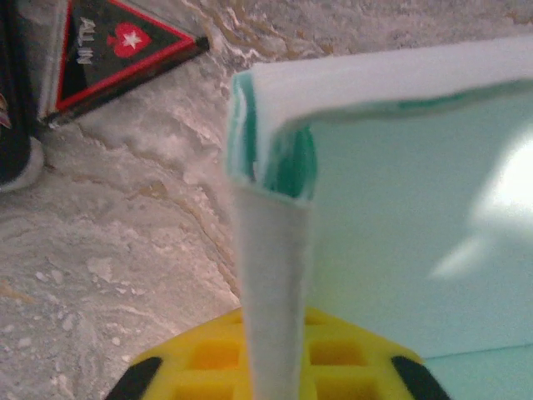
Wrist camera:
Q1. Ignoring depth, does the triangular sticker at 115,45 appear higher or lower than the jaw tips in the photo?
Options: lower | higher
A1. higher

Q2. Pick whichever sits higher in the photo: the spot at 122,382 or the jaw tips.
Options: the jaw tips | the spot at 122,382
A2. the jaw tips

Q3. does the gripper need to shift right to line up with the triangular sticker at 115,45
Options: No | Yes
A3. No

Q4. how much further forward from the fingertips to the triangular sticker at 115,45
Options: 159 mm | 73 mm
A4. 73 mm

